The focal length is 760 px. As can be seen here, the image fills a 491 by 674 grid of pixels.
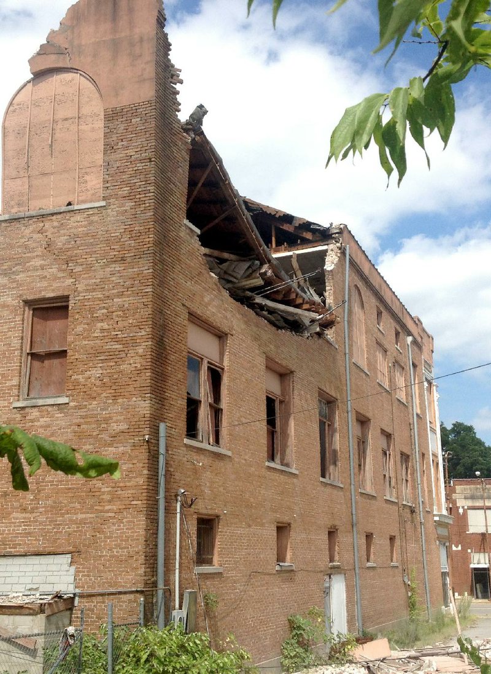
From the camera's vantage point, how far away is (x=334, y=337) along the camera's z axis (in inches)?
958

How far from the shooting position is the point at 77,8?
15805 millimetres

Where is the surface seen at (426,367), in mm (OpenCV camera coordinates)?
(9513, 1594, 39938)

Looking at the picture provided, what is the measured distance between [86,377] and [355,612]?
1319cm

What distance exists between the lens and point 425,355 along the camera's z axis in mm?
39875

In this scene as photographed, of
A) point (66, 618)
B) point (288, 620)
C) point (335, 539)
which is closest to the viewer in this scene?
point (66, 618)

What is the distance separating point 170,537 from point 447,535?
28678mm

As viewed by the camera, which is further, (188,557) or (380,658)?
(380,658)

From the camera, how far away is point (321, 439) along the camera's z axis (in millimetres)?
22812

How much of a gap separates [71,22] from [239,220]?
5533 millimetres

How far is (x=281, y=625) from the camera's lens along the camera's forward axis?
17.6 metres

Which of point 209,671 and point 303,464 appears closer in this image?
point 209,671

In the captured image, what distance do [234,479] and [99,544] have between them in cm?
410

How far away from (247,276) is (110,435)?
239 inches

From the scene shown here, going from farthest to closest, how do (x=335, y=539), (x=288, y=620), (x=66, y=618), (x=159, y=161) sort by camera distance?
1. (x=335, y=539)
2. (x=288, y=620)
3. (x=159, y=161)
4. (x=66, y=618)

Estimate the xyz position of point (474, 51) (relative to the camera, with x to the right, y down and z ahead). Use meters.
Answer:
(0.54, -0.68, 1.81)

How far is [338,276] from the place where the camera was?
25.5 metres

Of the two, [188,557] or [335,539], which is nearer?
[188,557]

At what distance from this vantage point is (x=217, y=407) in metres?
16.4

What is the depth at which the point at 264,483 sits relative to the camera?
58.2 ft

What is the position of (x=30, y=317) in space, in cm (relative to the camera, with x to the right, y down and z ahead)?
(-419, -38, 1484)

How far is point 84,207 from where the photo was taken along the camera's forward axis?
14820mm

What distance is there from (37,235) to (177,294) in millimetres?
3023
